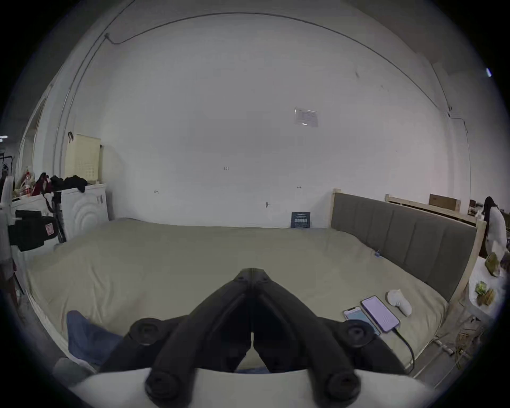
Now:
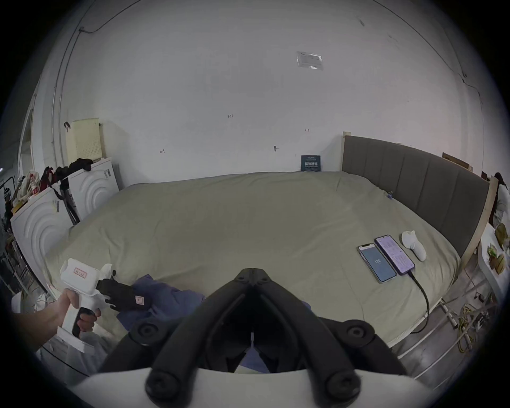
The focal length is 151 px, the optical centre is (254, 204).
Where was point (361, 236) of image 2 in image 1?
[347, 299]
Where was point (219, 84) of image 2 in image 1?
[219, 134]
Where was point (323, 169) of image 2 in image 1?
[313, 225]
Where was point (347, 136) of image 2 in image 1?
[336, 193]
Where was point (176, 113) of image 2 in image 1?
[175, 156]
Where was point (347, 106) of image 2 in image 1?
[338, 162]
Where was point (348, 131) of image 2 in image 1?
[338, 188]
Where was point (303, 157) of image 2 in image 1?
[293, 214]
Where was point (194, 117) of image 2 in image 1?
[191, 164]
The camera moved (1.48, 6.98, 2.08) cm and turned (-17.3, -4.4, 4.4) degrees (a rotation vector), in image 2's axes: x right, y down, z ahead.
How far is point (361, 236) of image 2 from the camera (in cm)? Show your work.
Same point in image 1: (347, 299)
Lens distortion: too large to triangulate
Depth ≈ 41.7 cm
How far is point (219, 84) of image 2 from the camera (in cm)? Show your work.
Same point in image 1: (219, 134)
Lens distortion: too large to triangulate
Depth ≈ 90.8 cm
